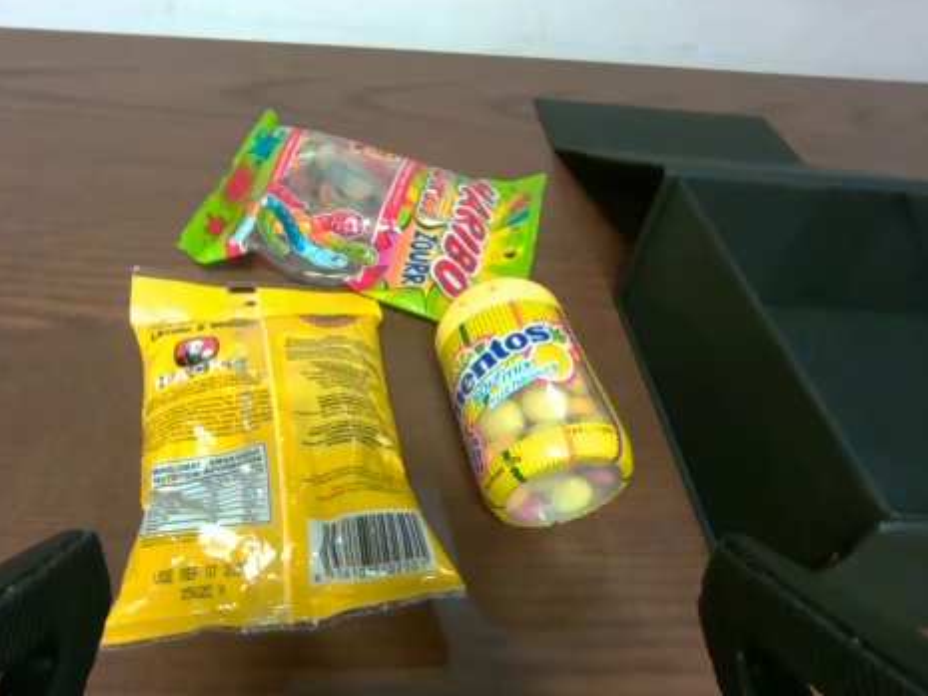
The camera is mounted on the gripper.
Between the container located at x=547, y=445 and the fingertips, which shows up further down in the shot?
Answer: the fingertips
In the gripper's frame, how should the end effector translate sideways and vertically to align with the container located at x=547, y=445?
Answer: right by 0.049 meters, down by 0.056 meters
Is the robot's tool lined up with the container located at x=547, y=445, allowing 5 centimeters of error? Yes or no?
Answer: no
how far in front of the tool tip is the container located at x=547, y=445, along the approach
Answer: approx. 0.109 meters
